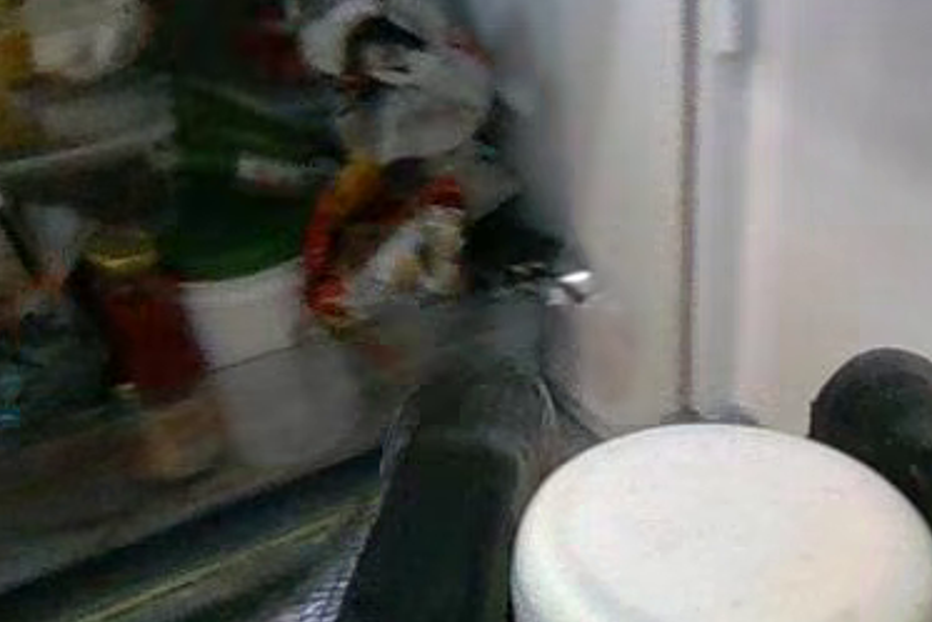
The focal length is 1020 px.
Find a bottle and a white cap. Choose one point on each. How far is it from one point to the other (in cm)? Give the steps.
Bottle: at (138, 301), depth ~ 56.8 cm
White cap: at (733, 593), depth ~ 6.3 cm
Gap in the image plane ~ 27.8 cm
Depth gap = 56.8 - 6.3 = 50.5 cm
Total distance = sqrt(gap in the image plane**2 + depth gap**2) = sqrt(27.8**2 + 50.5**2) = 57.6 cm
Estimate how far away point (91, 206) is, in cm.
57.0
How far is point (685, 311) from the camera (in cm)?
57.1
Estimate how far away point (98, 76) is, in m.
0.652
